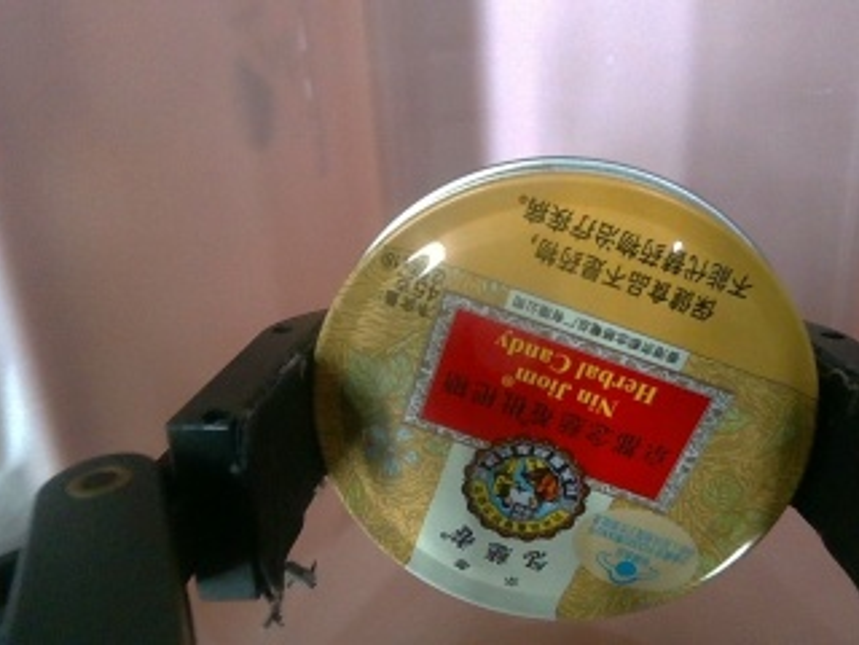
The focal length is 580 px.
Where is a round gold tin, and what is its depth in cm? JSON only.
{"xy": [565, 374], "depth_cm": 8.0}
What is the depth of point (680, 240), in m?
0.073
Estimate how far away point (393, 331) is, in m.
0.082
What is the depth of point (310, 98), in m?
0.183
